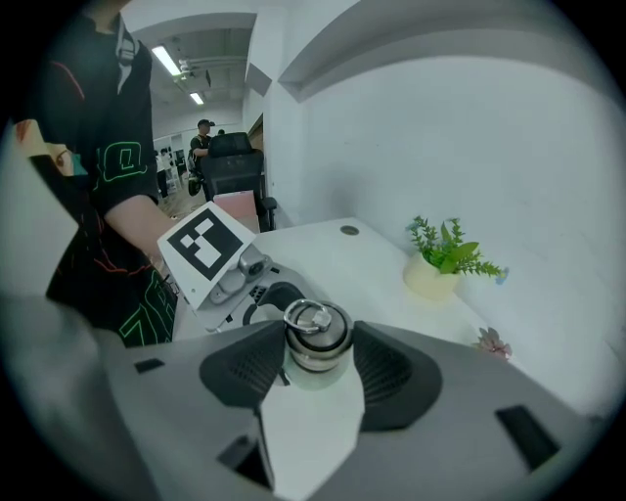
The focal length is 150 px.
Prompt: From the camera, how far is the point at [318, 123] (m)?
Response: around 0.658 m

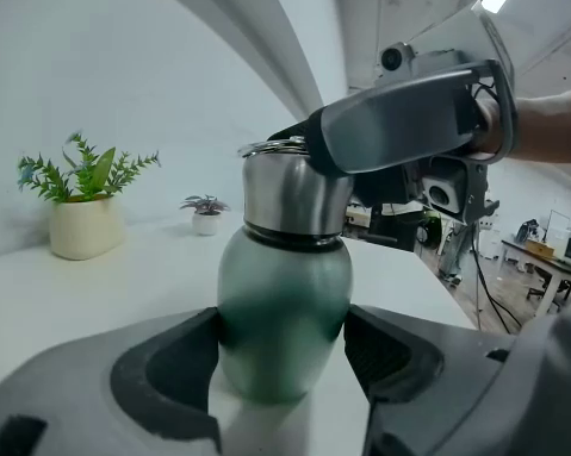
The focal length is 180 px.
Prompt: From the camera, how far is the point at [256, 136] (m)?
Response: around 0.738 m

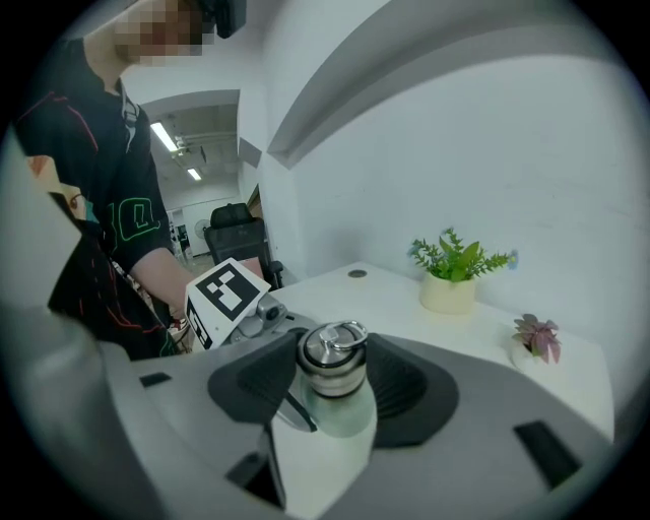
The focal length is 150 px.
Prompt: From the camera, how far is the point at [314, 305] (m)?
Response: around 0.391 m

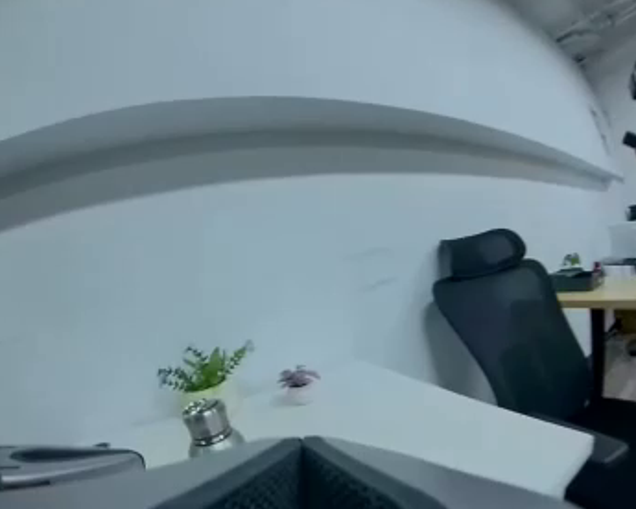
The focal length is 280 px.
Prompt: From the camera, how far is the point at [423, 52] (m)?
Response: around 0.974 m

